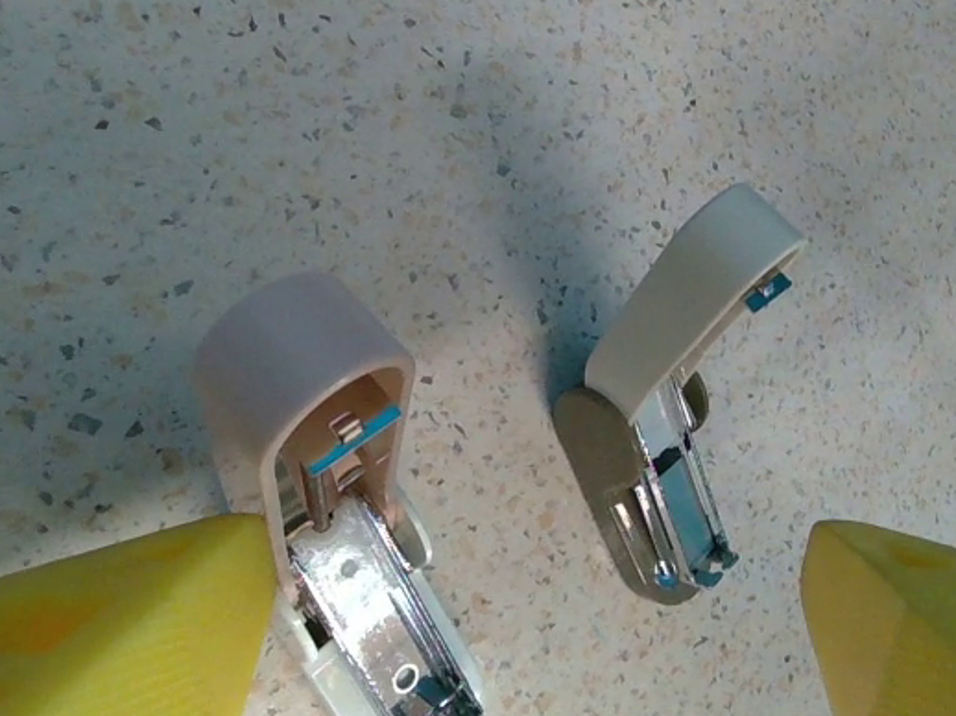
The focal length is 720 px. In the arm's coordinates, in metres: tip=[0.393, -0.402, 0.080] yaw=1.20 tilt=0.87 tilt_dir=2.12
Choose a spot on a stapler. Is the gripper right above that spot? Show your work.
Stapler: pixel (626, 427)
Going straight down, the gripper lands at: (404, 522)
Gap right in the picture ≈ 0.051 m
Gap up in the picture ≈ 0.017 m
Picture right, in the arm's axes = (cos(yaw), sin(yaw)) = (cos(1.20), sin(1.20)) = (0.362, 0.932)
Picture up, in the arm's axes = (-sin(yaw), cos(yaw)) = (-0.932, 0.362)
Move = gap right × picture right + gap up × picture up = 0.051 × (0.362, 0.932) + 0.017 × (-0.932, 0.362) = (0.003, 0.054) m
New position = tip + move = (0.393, -0.402) + (0.003, 0.054) = (0.396, -0.348) m
Length of the move = √(0.003² + 0.054²) = 0.054 m
Lined up (within 0.02 m)? 0.054 ≥ 0.02, so no
